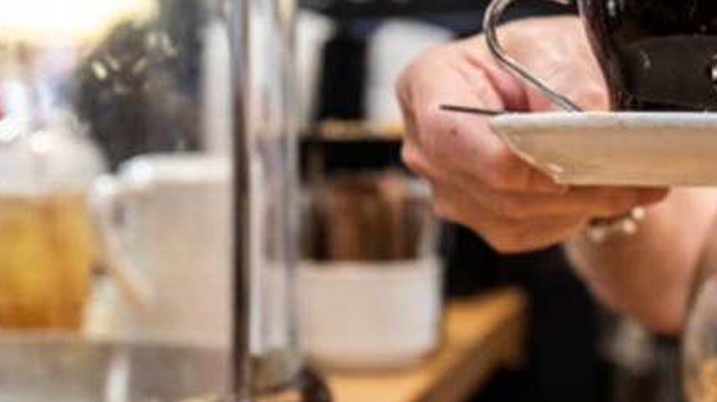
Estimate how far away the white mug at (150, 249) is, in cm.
173.4
